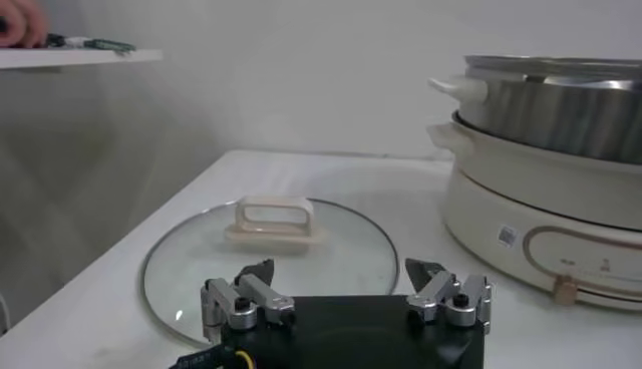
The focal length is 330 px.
**Question:** Looking at the cream handle located at <288, 229>, how wide is it, in cm? A rough figure will do.
**Answer:** 4 cm

**Question:** Measure longest side of the cream handle located at <288, 229>. Answer in cm. A rough figure will do.
**Answer:** 9 cm

**Question:** What depth would a depth sensor at the camera report for the cream handle located at <288, 229>, in cm? A rough figure will do.
**Answer:** 38 cm

